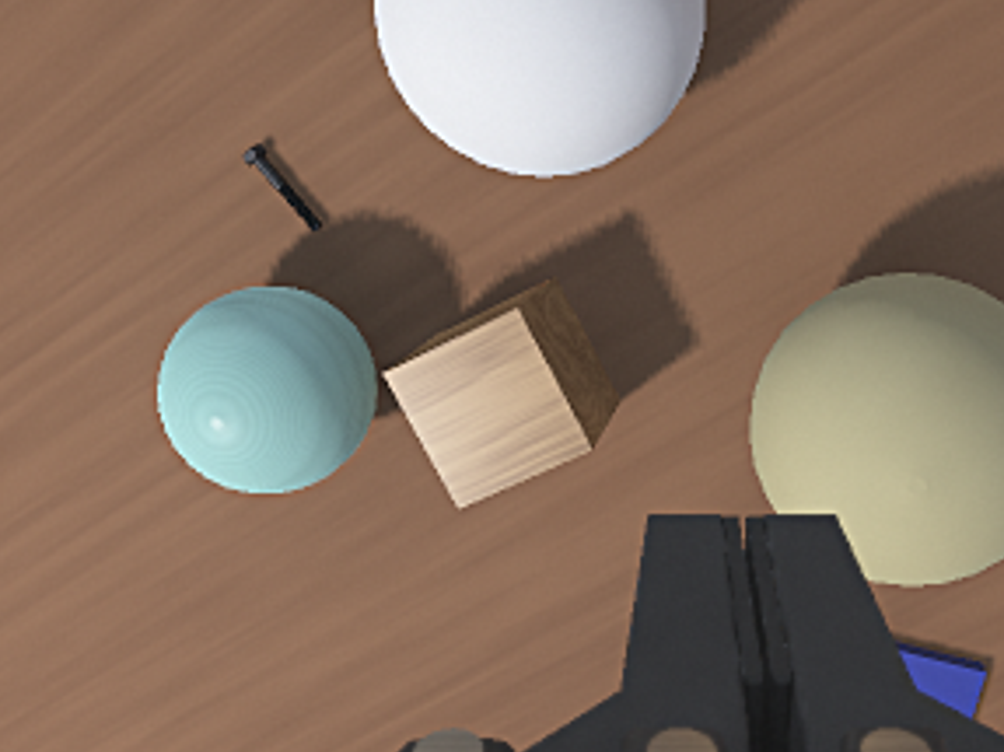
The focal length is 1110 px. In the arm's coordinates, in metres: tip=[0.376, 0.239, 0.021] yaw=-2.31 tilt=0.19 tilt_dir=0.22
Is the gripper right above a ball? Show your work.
Ball: pixel (914, 424)
Where the gripper would land: (777, 369)
Gap right in the picture ≈ 0.022 m
Gap up in the picture ≈ -0.004 m
Picture right, in the arm's axes = (cos(yaw), sin(yaw)) = (cos(-2.31), sin(-2.31)) = (-0.674, -0.739)
Picture up, in the arm's axes = (-sin(yaw), cos(yaw)) = (0.739, -0.674)
Move = gap right × picture right + gap up × picture up = 0.022 × (-0.674, -0.739) + (-0.004) × (0.739, -0.674) = (-0.018, -0.014) m
New position = tip + move = (0.376, 0.239) + (-0.018, -0.014) = (0.358, 0.225) m
Distance to move = √((-0.018)² + (-0.014)²) = 0.023 m
Lined up (within 0.02 m)? 0.023 ≥ 0.02, so no
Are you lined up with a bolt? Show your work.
Bolt: pixel (281, 183)
Where the gripper would land: (777, 369)
Gap right in the picture ≈ -0.108 m
Gap up in the picture ≈ 0.026 m
Picture right, in the arm's axes = (cos(yaw), sin(yaw)) = (cos(-2.31), sin(-2.31)) = (-0.674, -0.739)
Picture up, in the arm's axes = (-sin(yaw), cos(yaw)) = (0.739, -0.674)
Move = gap right × picture right + gap up × picture up = -0.108 × (-0.674, -0.739) + 0.026 × (0.739, -0.674) = (0.092, 0.062) m
New position = tip + move = (0.376, 0.239) + (0.092, 0.062) = (0.468, 0.301) m
Distance to move = √(0.092² + 0.062²) = 0.111 m
Lined up (within 0.02 m)? 0.111 ≥ 0.02, so no
